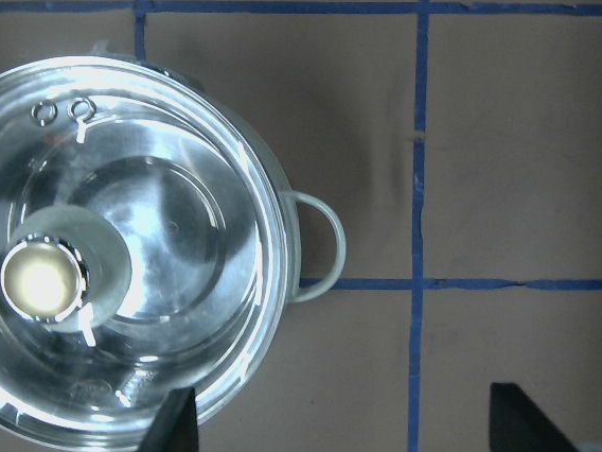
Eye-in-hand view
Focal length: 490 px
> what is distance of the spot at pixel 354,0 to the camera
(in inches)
16.4 in.
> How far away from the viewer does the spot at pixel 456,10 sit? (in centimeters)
41.7 cm.
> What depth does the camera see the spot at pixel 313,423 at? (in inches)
17.9 in.
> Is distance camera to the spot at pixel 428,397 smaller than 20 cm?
No.
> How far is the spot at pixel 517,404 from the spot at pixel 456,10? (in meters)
0.378 m.
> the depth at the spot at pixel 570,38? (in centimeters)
41.8 cm.
